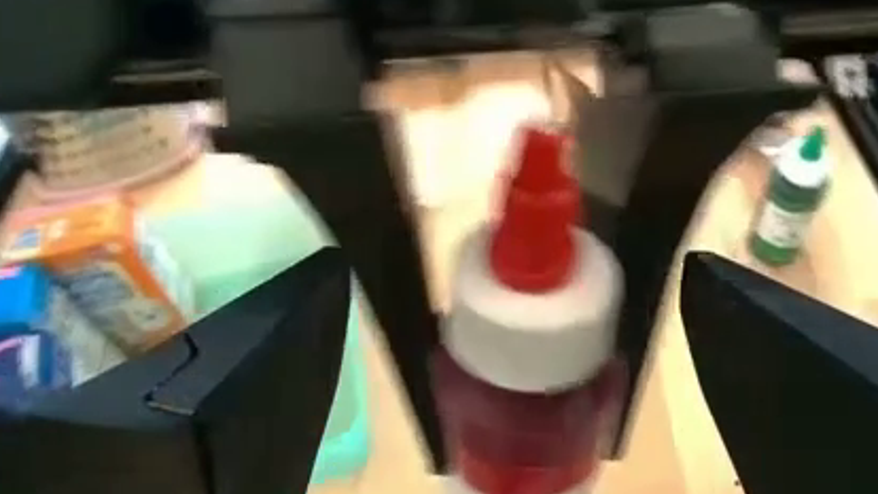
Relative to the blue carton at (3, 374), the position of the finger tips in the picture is higher.
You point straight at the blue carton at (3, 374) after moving 233mm to the left and 160mm down.
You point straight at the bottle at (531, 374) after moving 2mm to the right and 11mm down.
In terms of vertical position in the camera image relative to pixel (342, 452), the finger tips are further up.
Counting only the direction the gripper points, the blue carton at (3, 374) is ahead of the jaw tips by 184mm.
